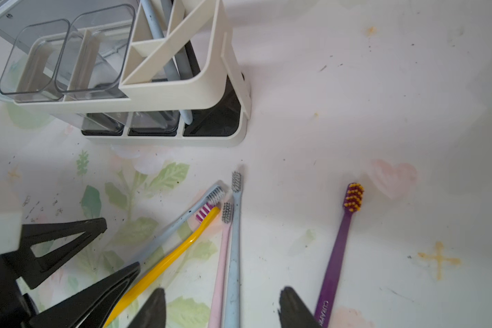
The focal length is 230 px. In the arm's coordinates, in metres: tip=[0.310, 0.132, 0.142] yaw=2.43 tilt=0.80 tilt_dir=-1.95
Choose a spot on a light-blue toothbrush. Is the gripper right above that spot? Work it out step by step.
Light-blue toothbrush: pixel (231, 313)
Going straight down, the gripper lands at: (269, 263)
Offset right in the picture ≈ -0.036 m
Offset up in the picture ≈ -0.040 m
Picture right, in the arm's axes = (cos(yaw), sin(yaw)) = (cos(2.43), sin(2.43)) = (-0.757, 0.653)
Picture up, in the arm's axes = (-sin(yaw), cos(yaw)) = (-0.653, -0.757)
Move = offset right × picture right + offset up × picture up = -0.036 × (-0.757, 0.653) + (-0.040) × (-0.653, -0.757) = (0.053, 0.007) m
Target = tip + move = (0.310, 0.132) + (0.053, 0.007) = (0.363, 0.139) m
Length of the move = √(0.053² + 0.007²) = 0.053 m
Lined up (within 0.02 m)? 0.053 ≥ 0.02, so no
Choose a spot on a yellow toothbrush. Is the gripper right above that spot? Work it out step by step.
Yellow toothbrush: pixel (137, 289)
Going straight down, the gripper lands at: (269, 263)
Offset right in the picture ≈ -0.137 m
Offset up in the picture ≈ -0.027 m
Picture right, in the arm's axes = (cos(yaw), sin(yaw)) = (cos(2.43), sin(2.43)) = (-0.757, 0.653)
Picture up, in the arm's axes = (-sin(yaw), cos(yaw)) = (-0.653, -0.757)
Move = offset right × picture right + offset up × picture up = -0.137 × (-0.757, 0.653) + (-0.027) × (-0.653, -0.757) = (0.121, -0.069) m
Target = tip + move = (0.310, 0.132) + (0.121, -0.069) = (0.431, 0.063) m
Length of the move = √(0.121² + (-0.069)²) = 0.139 m
Lined up (within 0.02 m)? 0.139 ≥ 0.02, so no
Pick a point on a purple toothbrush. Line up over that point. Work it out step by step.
Purple toothbrush: pixel (355, 189)
Going straight down, the gripper lands at: (269, 263)
Offset right in the picture ≈ 0.078 m
Offset up in the picture ≈ 0.059 m
Picture right, in the arm's axes = (cos(yaw), sin(yaw)) = (cos(2.43), sin(2.43)) = (-0.757, 0.653)
Picture up, in the arm's axes = (-sin(yaw), cos(yaw)) = (-0.653, -0.757)
Move = offset right × picture right + offset up × picture up = 0.078 × (-0.757, 0.653) + 0.059 × (-0.653, -0.757) = (-0.098, 0.006) m
Target = tip + move = (0.310, 0.132) + (-0.098, 0.006) = (0.212, 0.138) m
Length of the move = √((-0.098)² + 0.006²) = 0.098 m
Lined up already (within 0.02 m)? 0.098 ≥ 0.02, so no
